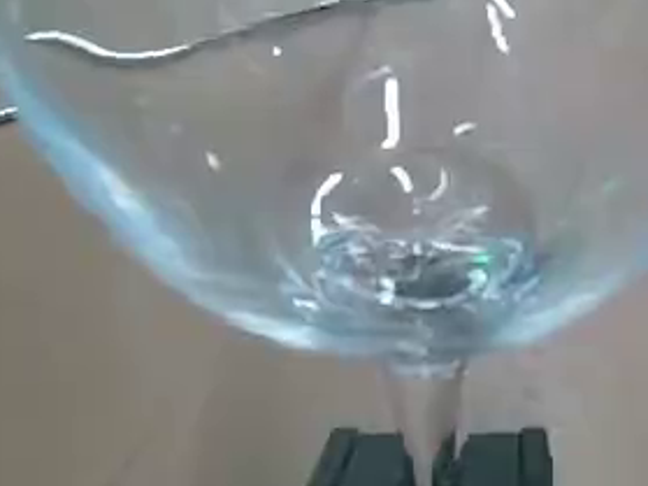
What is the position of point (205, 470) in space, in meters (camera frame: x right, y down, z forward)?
(-0.026, 0.052, 0.216)

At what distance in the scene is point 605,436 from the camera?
20.7cm

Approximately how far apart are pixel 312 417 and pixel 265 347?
0.090 feet

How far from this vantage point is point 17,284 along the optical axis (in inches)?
10.82

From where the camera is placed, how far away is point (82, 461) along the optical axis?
0.733 feet

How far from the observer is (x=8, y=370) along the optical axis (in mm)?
249

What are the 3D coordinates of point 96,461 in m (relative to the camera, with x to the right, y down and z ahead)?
(-0.051, 0.050, 0.223)

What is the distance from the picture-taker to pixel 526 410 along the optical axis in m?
0.217

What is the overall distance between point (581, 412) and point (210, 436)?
8.9 cm

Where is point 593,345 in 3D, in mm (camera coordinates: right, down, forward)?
(71, 27, 229)

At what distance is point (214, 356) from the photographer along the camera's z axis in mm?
243

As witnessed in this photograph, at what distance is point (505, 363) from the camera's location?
0.750 feet

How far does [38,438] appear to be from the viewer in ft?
0.758

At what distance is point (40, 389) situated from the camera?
9.56 inches
